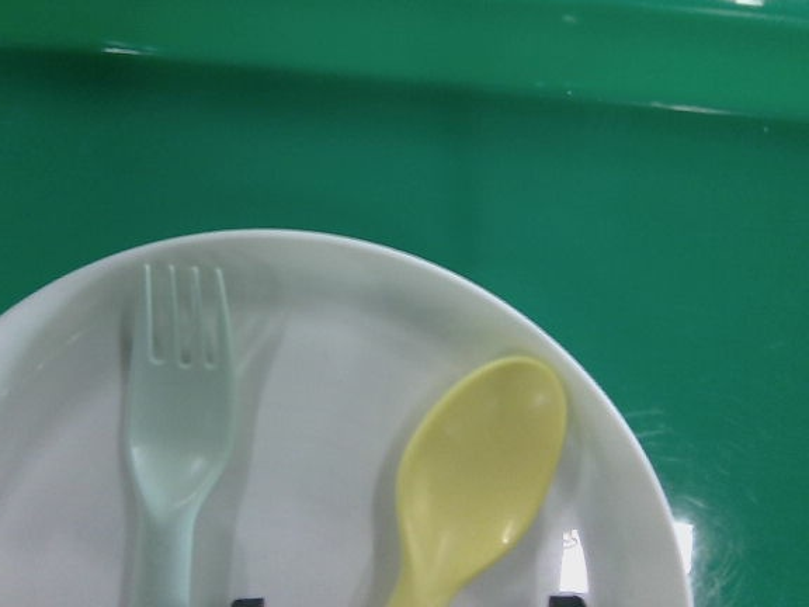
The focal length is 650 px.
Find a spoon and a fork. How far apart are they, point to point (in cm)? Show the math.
Spoon: at (478, 474), depth ≈ 14.8 cm
Fork: at (179, 423), depth ≈ 15.3 cm
Gap across the image ≈ 7.0 cm
Depth gap = 15.3 − 14.8 = 0.5 cm
Total distance = √(gap across the image² + depth gap²) = √(7.0² + 0.5²) = 7.0 cm
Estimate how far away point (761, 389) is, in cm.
16.0
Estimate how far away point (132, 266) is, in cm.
14.5
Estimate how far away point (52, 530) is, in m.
0.155
